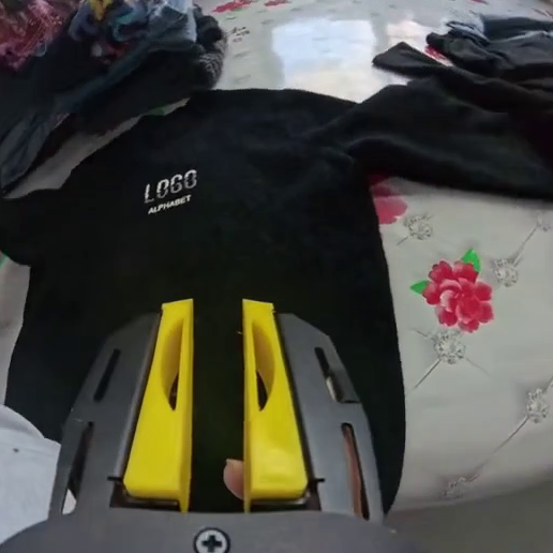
<question>Kindly provide the distance between point <206, 267> and point <303, 108>. (Unit: centimeters)</question>
<answer>about 34.1 cm</answer>
<question>Compare the depth of point <303, 108> and point <236, 266>. Which is farther?</question>
<answer>point <303, 108></answer>
<question>What's the camera's distance to point <226, 239> in centimeters?</question>
<answer>about 41.1 cm</answer>
<question>Kindly provide the distance between point <20, 116> and point <226, 239>. (Unit: centimeters)</question>
<answer>about 74.7 cm</answer>
<question>Straight-line distance, point <190, 229> to point <236, 266> in centimeters?</question>
<answer>about 10.2 cm</answer>
